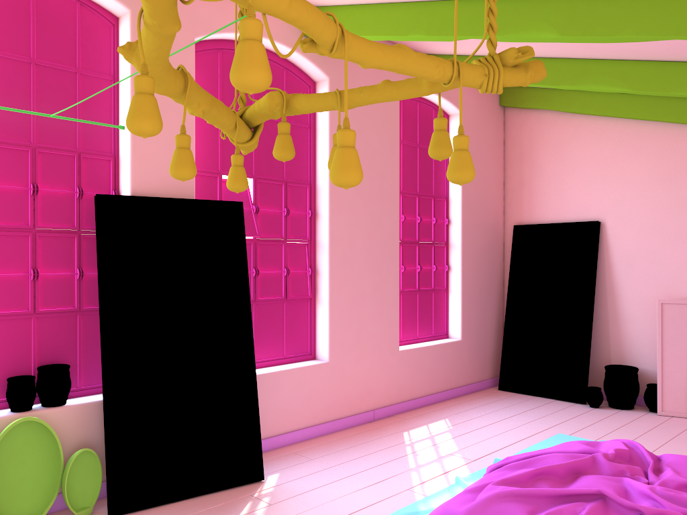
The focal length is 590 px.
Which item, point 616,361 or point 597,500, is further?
point 616,361

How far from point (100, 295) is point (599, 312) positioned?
583 cm

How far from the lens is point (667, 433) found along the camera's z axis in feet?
19.4

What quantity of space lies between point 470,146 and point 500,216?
1.14 m

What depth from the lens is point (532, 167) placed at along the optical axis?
798 centimetres

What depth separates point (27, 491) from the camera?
389 centimetres

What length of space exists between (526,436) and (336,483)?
2.19 m

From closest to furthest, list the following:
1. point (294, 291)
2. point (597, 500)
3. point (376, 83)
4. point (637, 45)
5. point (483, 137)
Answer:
1. point (597, 500)
2. point (637, 45)
3. point (294, 291)
4. point (376, 83)
5. point (483, 137)

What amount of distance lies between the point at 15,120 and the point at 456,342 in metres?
5.37

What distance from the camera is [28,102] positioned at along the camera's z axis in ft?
13.6

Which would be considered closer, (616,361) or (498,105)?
(616,361)

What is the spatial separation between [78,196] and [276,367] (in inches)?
91.7

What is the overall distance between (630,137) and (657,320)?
218 centimetres

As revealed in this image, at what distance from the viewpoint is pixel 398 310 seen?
21.9 ft

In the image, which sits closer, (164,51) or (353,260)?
(164,51)

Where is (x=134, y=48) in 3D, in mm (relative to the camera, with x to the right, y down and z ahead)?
(-675, -698, 1923)

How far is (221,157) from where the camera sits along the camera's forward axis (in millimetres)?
5261

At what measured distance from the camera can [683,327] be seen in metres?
6.60

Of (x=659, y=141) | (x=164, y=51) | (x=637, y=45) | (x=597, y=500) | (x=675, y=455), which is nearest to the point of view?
(x=164, y=51)

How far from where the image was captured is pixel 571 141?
24.9 feet

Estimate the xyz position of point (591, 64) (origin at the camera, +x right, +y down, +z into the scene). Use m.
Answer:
(2.31, -1.87, 5.55)

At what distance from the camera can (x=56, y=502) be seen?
406 cm

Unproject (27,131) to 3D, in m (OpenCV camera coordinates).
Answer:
(-2.20, -0.93, 4.15)
